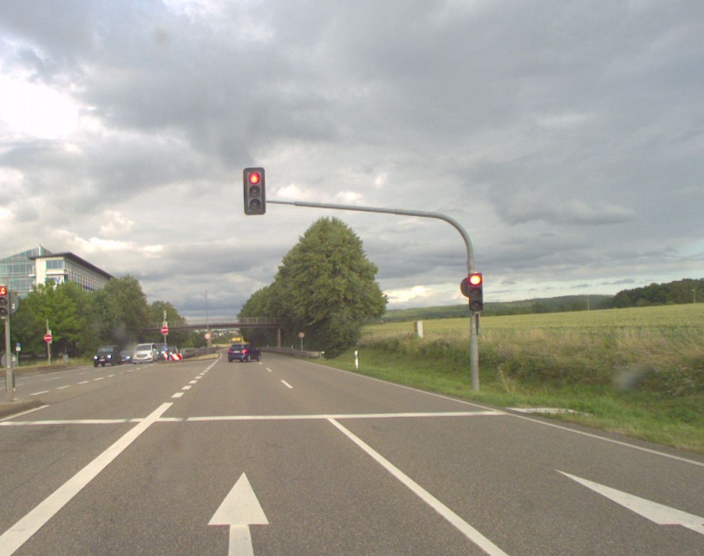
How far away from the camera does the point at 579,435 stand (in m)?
9.64

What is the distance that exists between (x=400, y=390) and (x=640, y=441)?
9273mm

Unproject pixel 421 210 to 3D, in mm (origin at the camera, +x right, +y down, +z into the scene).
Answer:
(1816, -1904, 18236)

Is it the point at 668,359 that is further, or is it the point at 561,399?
the point at 668,359

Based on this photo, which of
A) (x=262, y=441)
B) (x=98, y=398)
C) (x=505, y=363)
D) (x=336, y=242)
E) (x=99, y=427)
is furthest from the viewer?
(x=336, y=242)

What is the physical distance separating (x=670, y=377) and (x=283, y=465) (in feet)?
37.7

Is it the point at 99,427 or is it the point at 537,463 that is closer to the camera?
the point at 537,463

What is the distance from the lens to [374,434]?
9.48 metres

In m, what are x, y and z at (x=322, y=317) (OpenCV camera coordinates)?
(-3.09, 3.61, 54.93)

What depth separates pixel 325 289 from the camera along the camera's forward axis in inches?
2121

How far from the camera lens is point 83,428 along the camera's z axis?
32.5 ft

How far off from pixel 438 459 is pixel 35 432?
691cm

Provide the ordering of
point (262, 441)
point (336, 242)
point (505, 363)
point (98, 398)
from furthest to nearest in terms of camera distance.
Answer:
point (336, 242) > point (505, 363) > point (98, 398) > point (262, 441)

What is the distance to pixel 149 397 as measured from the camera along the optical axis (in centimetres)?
1617

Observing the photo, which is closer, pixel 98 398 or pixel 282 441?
pixel 282 441

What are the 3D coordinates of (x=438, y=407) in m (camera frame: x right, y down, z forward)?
(1.78, 2.86, 13.41)

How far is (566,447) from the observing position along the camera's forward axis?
860 centimetres

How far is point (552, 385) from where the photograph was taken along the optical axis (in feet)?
63.2

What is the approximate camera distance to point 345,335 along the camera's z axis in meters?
55.1

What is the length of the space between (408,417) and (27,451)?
711 centimetres

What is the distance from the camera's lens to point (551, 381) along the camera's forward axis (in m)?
19.6

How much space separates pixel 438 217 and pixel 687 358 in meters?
7.01

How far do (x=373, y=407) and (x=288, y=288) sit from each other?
43.3m
